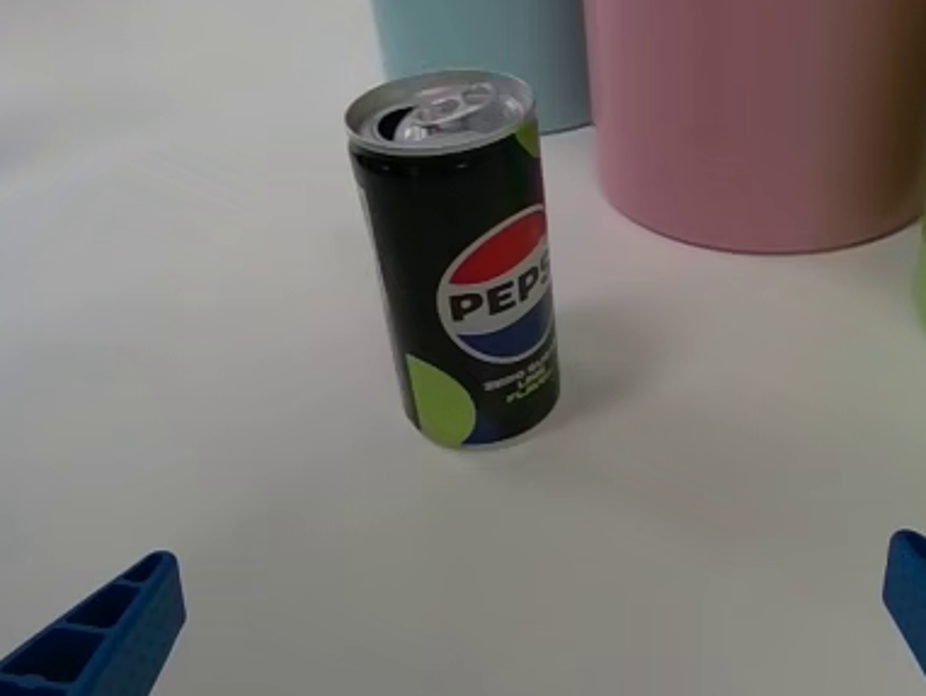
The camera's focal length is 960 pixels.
Operator: The can at (x=454, y=204) length?
Robot: 11.0 centimeters.
Operator: Please work out how wide the can at (x=454, y=204) is.
Robot: 4.6 centimeters.
Operator: depth from camera for the can at (x=454, y=204)
Robot: 24.4 centimeters.
